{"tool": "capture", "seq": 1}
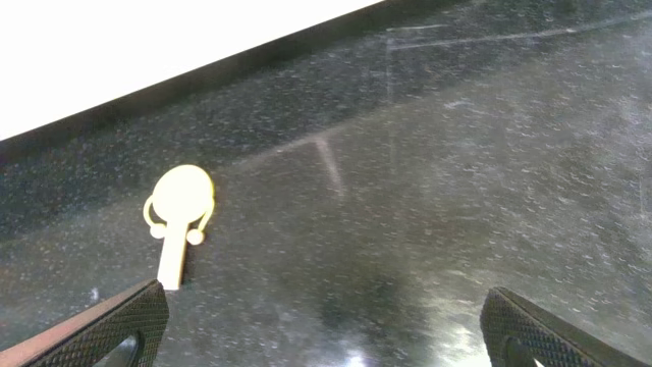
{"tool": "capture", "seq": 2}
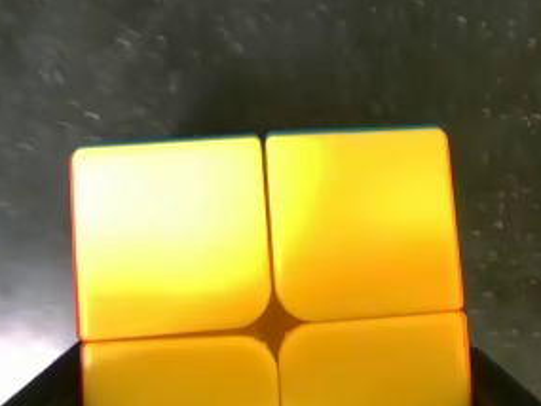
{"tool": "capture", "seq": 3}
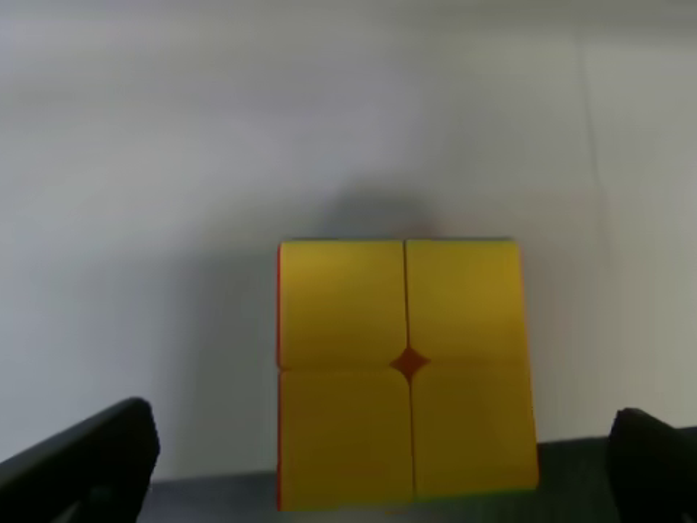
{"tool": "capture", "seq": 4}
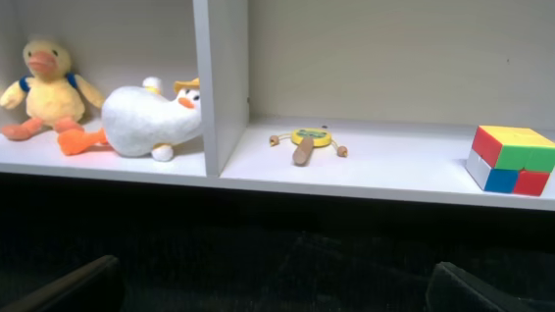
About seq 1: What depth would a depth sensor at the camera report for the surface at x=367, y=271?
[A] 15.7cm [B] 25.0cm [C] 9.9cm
B
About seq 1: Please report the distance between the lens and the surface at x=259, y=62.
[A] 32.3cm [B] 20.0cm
A
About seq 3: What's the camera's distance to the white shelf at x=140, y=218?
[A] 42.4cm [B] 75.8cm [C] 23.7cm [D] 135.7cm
C
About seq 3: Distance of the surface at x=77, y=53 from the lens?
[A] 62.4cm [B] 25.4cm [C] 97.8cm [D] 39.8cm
B
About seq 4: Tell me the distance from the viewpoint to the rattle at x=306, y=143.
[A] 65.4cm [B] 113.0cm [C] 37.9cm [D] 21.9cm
C
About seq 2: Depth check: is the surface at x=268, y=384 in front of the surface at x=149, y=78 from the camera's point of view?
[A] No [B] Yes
B
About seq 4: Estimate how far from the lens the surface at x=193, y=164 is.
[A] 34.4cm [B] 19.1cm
A
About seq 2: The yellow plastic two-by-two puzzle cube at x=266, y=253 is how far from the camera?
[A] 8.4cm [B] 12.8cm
A
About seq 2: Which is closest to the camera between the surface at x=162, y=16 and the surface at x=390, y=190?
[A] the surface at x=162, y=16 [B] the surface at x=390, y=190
B
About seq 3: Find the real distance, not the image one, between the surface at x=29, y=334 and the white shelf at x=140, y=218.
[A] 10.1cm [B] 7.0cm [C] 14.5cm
B
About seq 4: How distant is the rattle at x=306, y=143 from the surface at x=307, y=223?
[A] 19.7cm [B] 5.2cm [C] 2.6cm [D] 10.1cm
D
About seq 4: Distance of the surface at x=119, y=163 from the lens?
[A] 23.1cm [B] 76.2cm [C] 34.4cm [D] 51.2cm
C
